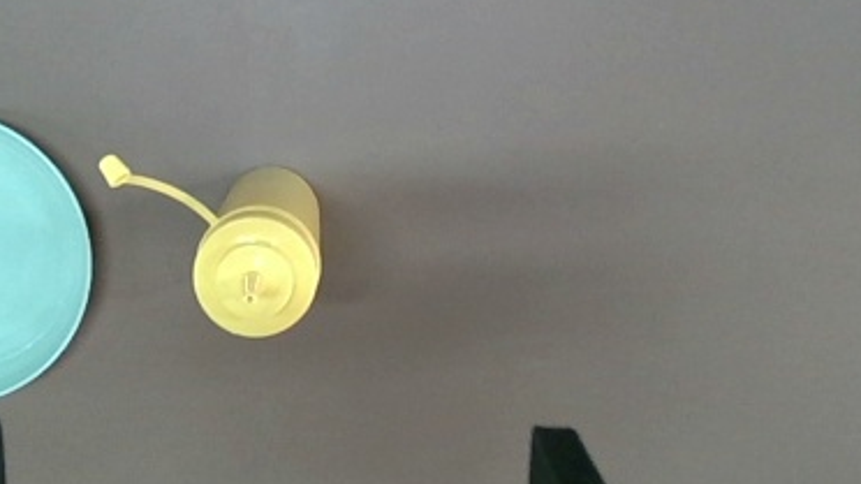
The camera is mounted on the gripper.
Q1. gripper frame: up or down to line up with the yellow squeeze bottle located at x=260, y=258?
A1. Down.

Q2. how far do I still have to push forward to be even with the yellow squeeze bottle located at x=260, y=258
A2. 26.5 centimetres.

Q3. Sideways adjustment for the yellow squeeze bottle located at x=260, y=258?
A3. Left 2.2 centimetres.

